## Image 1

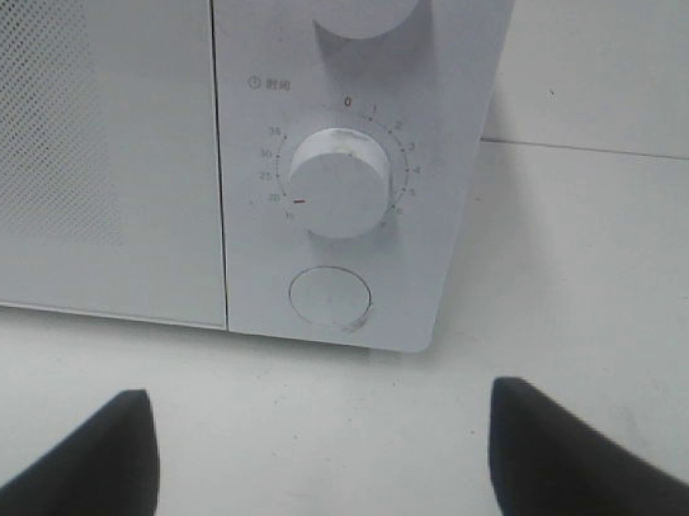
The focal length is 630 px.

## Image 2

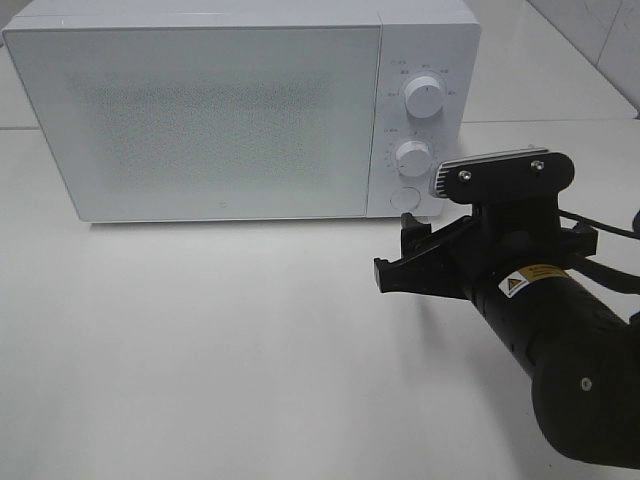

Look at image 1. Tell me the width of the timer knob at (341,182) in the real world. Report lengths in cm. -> 3.5 cm
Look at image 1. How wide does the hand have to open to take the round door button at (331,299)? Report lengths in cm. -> 3.5 cm
